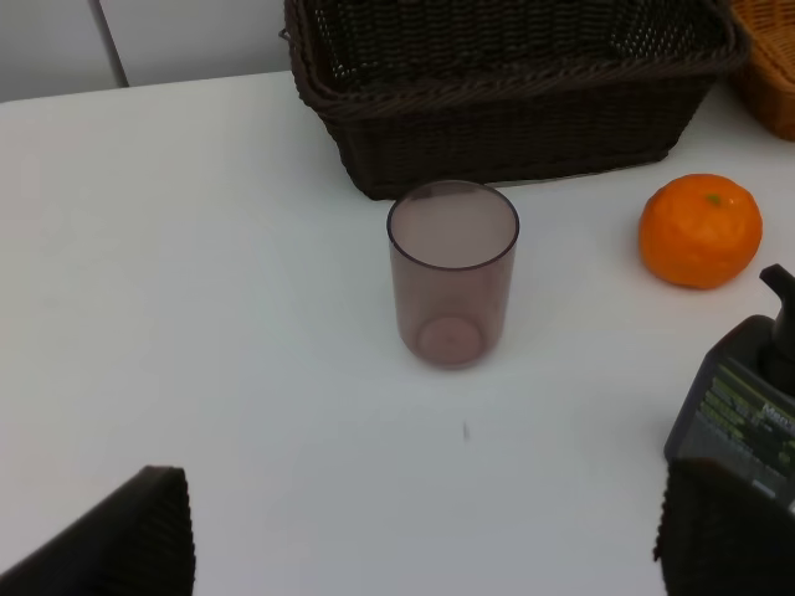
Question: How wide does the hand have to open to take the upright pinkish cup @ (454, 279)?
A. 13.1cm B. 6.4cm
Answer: B

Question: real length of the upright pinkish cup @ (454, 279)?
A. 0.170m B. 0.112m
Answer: B

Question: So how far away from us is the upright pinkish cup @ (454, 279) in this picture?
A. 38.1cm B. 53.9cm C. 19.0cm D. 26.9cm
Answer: A

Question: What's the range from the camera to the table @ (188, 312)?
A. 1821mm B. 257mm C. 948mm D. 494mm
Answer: D

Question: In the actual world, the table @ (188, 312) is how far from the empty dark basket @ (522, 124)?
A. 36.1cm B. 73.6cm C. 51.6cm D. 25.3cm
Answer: D

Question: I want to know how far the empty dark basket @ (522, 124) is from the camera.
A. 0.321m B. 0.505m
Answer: B

